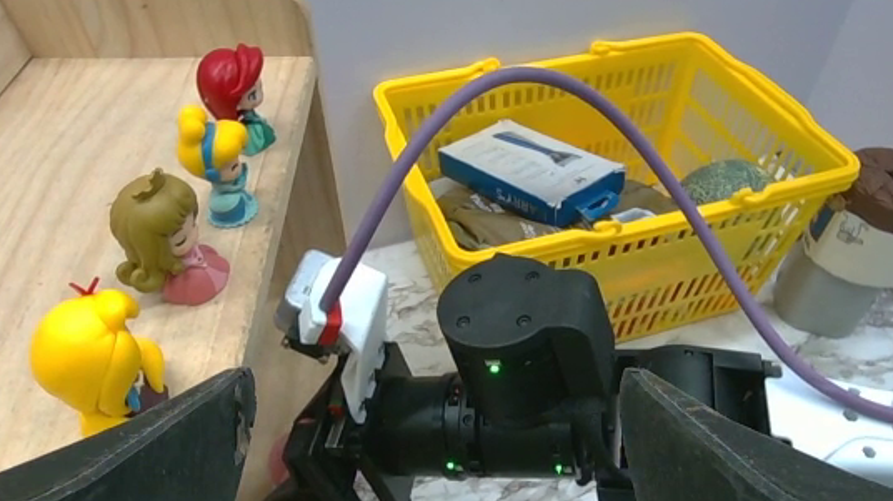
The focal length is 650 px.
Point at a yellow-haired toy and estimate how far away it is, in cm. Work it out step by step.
Location: (85, 360)
Opposite edges: (41, 387), (133, 335)
Size in pixels = sqrt((133 - 41)^2 + (387 - 335)^2) = 106 px
Real size: about 3.2 cm
Depth = focal length * real size / size in pixels = 650 * 3.2 / 106 = 19.6 cm
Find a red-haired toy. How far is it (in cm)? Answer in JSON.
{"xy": [230, 74], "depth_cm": 32.7}
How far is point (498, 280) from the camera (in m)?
0.30
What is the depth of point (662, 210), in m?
0.69
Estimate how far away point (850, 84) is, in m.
0.96
